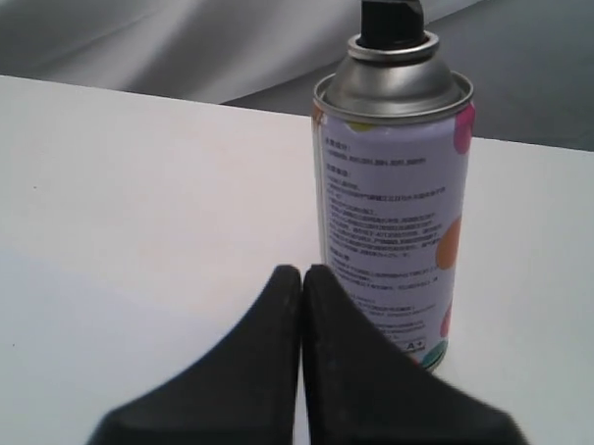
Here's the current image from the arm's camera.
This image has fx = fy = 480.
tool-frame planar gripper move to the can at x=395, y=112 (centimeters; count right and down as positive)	[+3, -4]
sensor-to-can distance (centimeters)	16
